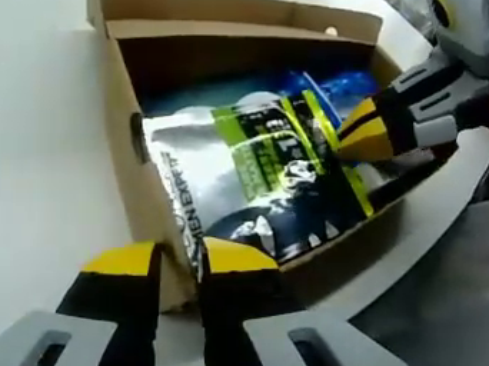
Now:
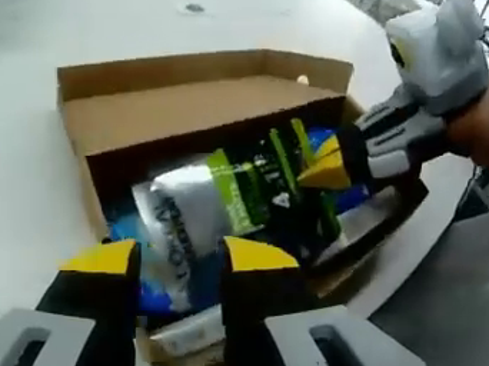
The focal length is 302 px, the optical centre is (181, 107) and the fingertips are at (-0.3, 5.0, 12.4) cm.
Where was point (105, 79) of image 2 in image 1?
[138, 1]
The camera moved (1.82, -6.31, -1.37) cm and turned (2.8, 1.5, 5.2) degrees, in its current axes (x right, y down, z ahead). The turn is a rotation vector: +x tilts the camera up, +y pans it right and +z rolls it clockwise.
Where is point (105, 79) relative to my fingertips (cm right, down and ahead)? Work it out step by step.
In image 1: (138, 1)
Lens distortion: small
Without the rotation = (138, 1) rotated by (-2.8, -1.5, -5.2) degrees = (122, 21)
Shift in y = 21 − 79 = -58 px
Pixels from centre = 21 − 107 = -86 px
Depth = (focal length × move down − pixels from centre × move ahead) ÷ shift = (302 × (-6.31) − (-86) × (-1.37)) ÷ (-58) = (-1905.62 − 117.82) ÷ (-58) = -2023.44 ÷ (-58) = 34.9 cm
Right of the camera ≈ -9.1 cm
Down from the camera ≈ -3.3 cm
Offset = (right, down, depth) − fingertips = (-9.1, -3.3, 34.9) − (-0.3, 5.0, 12.4) = (-8.8, -8.3, 22.5) cm
Between the fingers? no
